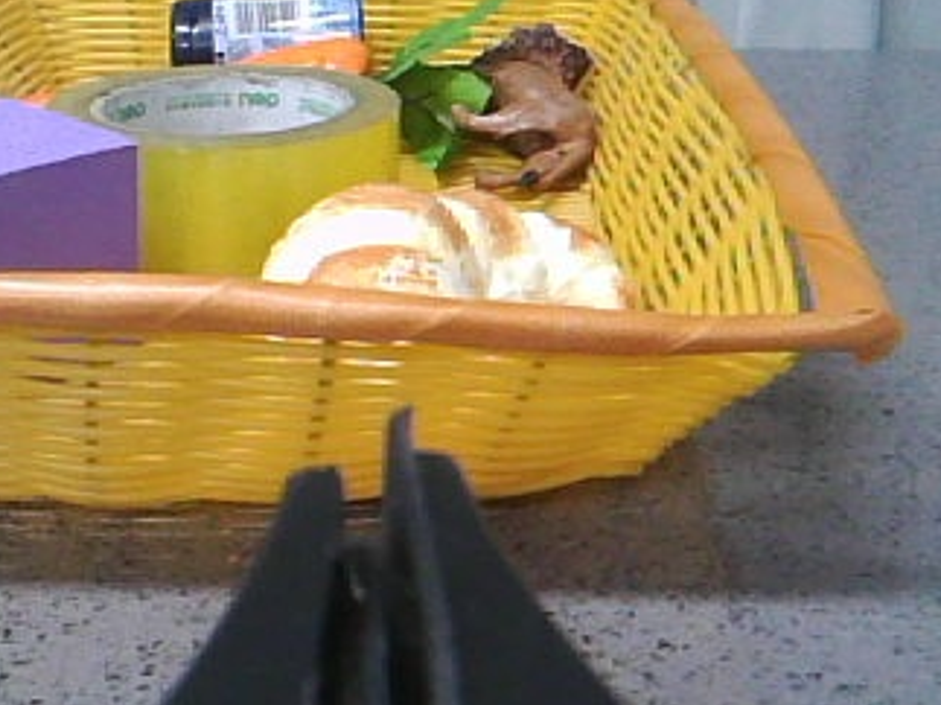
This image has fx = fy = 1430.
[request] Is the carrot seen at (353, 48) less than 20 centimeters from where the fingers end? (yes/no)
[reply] No.
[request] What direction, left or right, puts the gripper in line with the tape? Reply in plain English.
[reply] The tape lies to the gripper's left.
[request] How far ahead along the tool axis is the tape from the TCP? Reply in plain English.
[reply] Moving straight along its axis, the tool tip reaches the level of the tape after 27.7 centimeters.
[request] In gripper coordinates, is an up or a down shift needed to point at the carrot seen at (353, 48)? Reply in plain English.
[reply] In the gripper's frame, pointing straight at the carrot seen at (353, 48) requires the gripper to move down.
